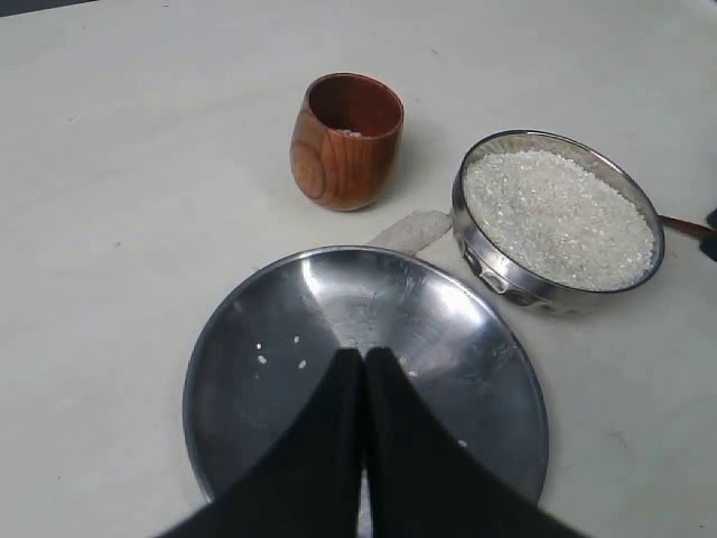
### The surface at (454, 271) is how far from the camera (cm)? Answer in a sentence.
From where the picture was taken, the surface at (454, 271) is about 38.6 centimetres away.

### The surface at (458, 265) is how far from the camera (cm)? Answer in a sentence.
From where the picture was taken, the surface at (458, 265) is about 39.1 centimetres away.

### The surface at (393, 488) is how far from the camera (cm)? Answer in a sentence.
From where the picture was taken, the surface at (393, 488) is about 6.8 centimetres away.

